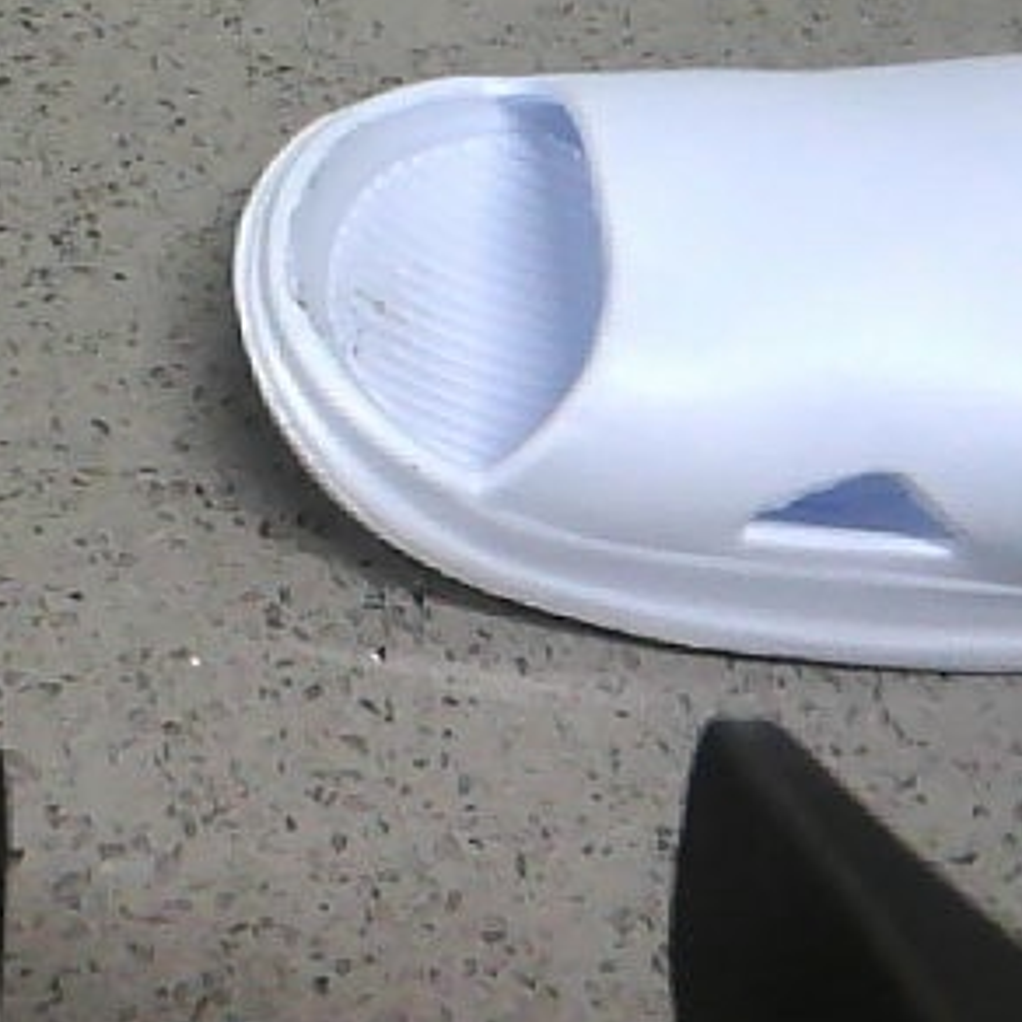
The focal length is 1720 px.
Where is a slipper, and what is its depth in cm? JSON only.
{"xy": [827, 362], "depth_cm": 23.1}
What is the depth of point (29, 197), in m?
0.275
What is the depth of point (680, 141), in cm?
25.3
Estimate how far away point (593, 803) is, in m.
0.240
